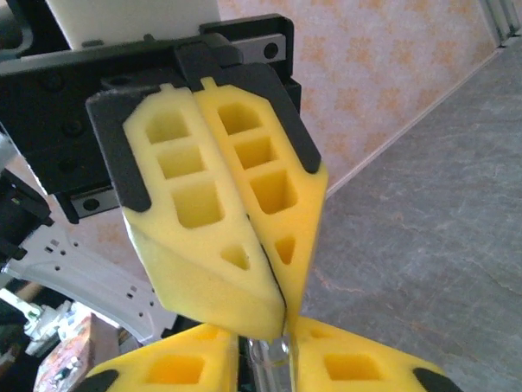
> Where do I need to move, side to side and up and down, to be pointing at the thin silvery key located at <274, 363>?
right 1.5 centimeters and down 33.9 centimeters
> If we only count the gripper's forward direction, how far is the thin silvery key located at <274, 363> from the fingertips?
approx. 26.2 centimeters
